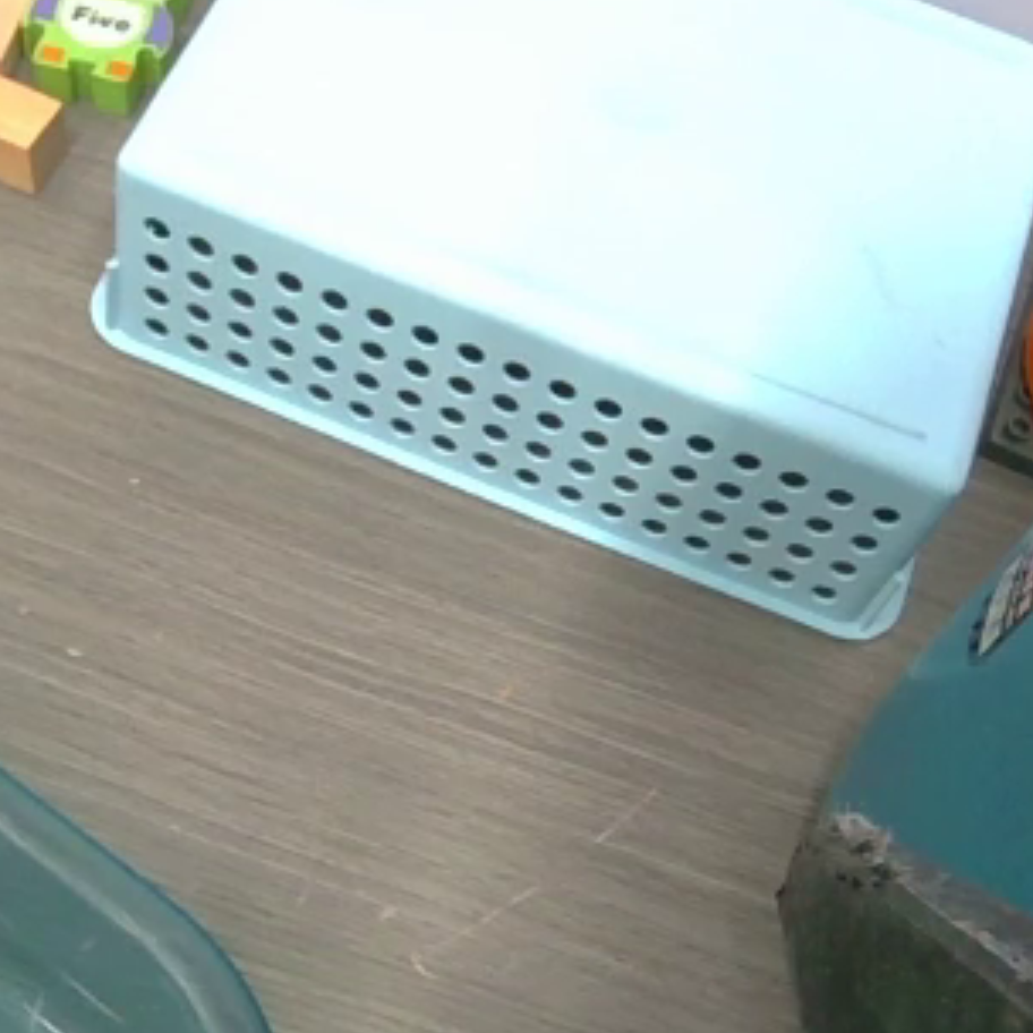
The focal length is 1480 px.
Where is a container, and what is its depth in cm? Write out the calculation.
Location: (582, 191)
Edges: (184, 54), (993, 363)
Span in the image = sqrt((993 - 184)^2 + (363 - 54)^2) = 866 px
Real span ≈ 26.2 cm
Depth = focal length * real span / span in the image = 1480 * 26.2 / 866 = 44.8 cm
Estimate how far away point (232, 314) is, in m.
0.469
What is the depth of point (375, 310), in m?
0.445
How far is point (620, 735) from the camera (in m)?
0.467
